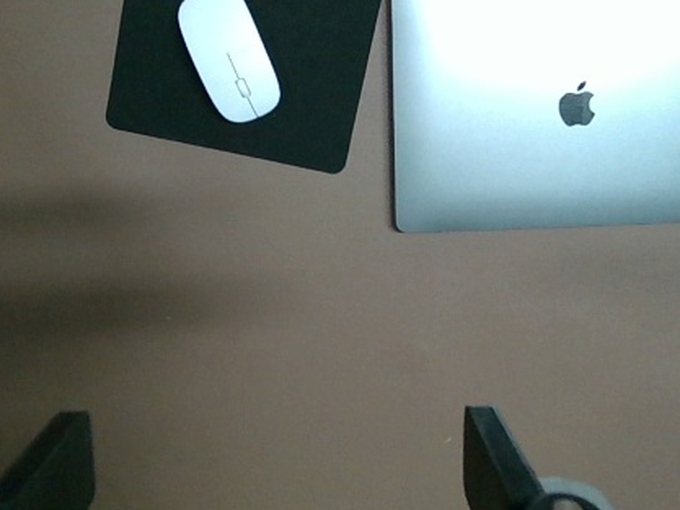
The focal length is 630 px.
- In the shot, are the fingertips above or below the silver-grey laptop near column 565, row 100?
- below
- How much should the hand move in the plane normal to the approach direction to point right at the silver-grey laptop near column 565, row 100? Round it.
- right by 8 inches / up by 4 inches
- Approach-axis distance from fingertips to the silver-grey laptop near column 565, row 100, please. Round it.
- about 15 inches
